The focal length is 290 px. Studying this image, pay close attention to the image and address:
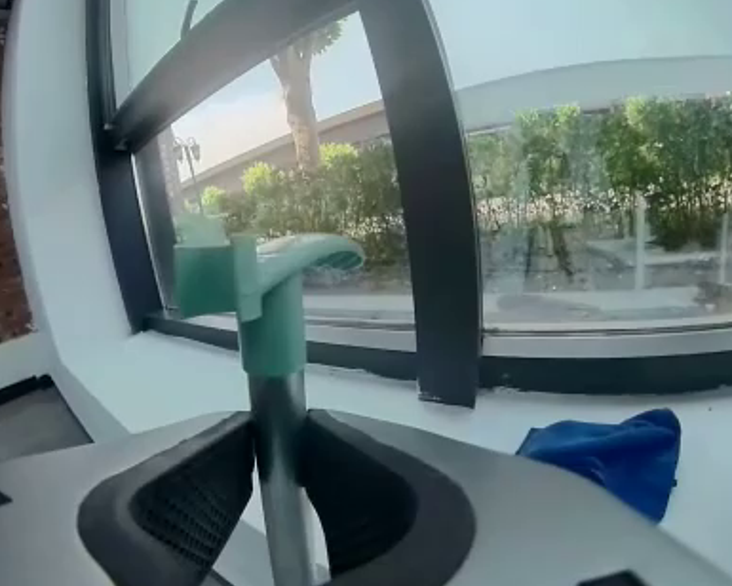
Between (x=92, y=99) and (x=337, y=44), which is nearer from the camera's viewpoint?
(x=337, y=44)

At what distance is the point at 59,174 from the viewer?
0.48 m

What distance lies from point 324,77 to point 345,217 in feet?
0.82

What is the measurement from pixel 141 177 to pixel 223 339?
0.64m

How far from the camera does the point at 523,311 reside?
43.0 cm

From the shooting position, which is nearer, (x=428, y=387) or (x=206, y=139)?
(x=428, y=387)

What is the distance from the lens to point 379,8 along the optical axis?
0.26 metres

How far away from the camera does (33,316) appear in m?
0.94

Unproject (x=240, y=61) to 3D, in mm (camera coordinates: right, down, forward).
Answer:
(-224, -463, 426)

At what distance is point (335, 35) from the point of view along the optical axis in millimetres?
368

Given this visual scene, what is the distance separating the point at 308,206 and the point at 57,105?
88.3 centimetres

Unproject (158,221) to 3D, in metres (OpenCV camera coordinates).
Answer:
(-0.649, -0.225, 0.731)

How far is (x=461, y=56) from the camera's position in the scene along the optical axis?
33.1cm

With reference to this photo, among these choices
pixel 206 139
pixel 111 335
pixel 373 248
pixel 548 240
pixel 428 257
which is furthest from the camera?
pixel 111 335

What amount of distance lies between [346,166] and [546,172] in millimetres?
300

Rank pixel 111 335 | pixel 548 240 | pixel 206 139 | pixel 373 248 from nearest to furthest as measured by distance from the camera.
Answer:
1. pixel 548 240
2. pixel 373 248
3. pixel 206 139
4. pixel 111 335

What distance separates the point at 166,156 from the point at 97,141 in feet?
0.85

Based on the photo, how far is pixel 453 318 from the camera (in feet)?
1.15

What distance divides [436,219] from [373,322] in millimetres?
255

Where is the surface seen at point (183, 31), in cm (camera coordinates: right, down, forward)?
(-37.3, -59.8, 40.3)

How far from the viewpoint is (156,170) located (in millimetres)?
675

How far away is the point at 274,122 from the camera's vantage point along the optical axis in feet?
1.58

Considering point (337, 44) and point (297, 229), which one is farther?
point (297, 229)
